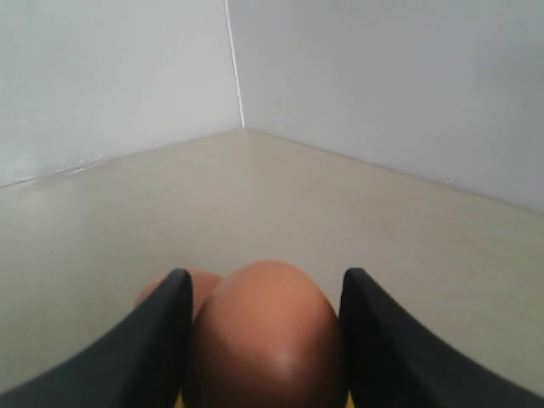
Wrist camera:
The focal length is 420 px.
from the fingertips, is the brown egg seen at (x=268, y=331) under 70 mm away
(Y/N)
Y.
